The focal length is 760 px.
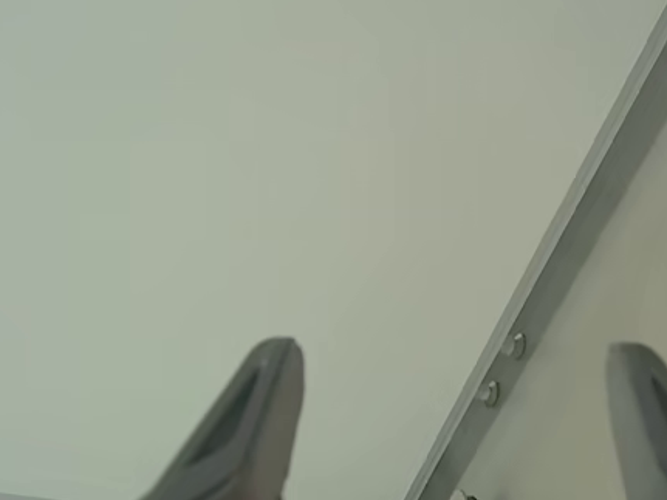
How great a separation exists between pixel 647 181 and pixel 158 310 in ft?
1.86

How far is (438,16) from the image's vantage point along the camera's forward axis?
0.73 m

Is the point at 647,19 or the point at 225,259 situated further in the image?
the point at 225,259

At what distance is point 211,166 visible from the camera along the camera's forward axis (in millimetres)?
801

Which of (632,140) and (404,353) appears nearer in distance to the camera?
(632,140)

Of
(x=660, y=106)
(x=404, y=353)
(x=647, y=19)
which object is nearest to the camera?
(x=647, y=19)

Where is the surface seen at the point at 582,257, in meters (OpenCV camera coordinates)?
(0.308, 0.010, 0.913)

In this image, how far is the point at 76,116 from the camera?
0.77 metres

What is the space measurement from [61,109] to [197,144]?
127 mm

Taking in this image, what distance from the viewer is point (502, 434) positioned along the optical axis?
101.0cm

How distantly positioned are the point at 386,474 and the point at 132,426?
34.5 centimetres

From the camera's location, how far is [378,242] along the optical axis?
85.7 centimetres

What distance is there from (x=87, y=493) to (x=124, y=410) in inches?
6.03

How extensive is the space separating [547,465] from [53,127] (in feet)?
2.14

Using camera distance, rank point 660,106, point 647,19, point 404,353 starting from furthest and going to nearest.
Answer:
point 404,353, point 660,106, point 647,19

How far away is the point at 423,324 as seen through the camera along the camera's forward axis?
92.2cm

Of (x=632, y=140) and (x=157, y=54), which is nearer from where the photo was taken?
(x=157, y=54)

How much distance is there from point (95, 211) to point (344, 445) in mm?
442

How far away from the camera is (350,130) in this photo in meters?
0.79

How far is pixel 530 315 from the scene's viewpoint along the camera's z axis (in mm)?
1005

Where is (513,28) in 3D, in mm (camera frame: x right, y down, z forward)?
(176, -215, 742)

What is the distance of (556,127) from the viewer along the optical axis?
0.80 m

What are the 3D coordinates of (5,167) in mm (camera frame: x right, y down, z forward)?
(-317, -78, 790)
